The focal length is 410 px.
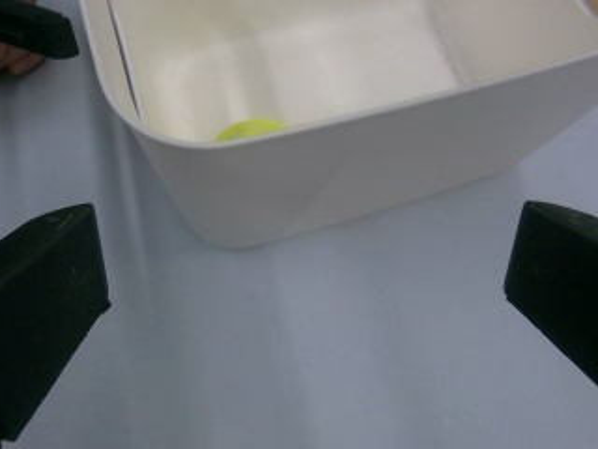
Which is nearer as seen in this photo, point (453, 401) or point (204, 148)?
point (204, 148)

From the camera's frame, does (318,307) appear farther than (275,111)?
No

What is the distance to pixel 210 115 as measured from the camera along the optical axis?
29.4 centimetres

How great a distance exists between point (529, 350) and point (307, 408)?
0.142 meters

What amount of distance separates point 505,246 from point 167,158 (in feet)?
0.774

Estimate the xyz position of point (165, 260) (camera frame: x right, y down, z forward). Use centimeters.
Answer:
(-8.7, 2.4, 25.8)

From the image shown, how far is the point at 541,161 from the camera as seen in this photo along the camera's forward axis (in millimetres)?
305

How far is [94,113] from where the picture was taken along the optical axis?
0.290m

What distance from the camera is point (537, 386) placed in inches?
9.83

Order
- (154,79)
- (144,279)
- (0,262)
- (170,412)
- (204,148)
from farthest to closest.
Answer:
(154,79), (144,279), (170,412), (204,148), (0,262)

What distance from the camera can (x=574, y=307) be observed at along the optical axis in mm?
78

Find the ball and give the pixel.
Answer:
(249, 128)

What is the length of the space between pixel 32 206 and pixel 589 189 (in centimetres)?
38.8

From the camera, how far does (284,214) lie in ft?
0.679

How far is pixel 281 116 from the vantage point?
298 mm

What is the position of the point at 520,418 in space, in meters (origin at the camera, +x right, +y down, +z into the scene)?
(0.129, 0.113, 0.243)

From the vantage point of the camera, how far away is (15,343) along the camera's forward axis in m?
0.059

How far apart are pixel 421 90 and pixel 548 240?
258mm
